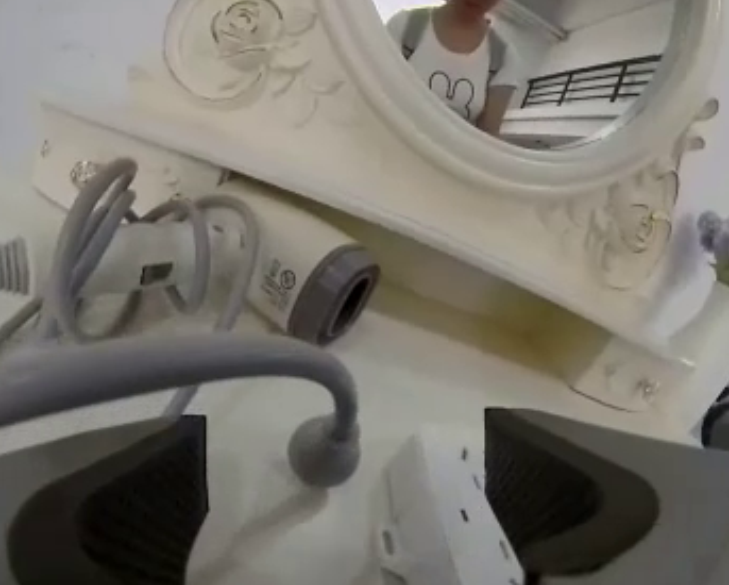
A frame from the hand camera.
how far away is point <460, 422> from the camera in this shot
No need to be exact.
0.20 m
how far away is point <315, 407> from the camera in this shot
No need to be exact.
0.16 m
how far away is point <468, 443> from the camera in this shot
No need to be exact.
0.14 m
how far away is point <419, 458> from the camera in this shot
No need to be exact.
0.13 m
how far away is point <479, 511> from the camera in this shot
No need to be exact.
0.11 m
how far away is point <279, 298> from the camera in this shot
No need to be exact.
0.17 m
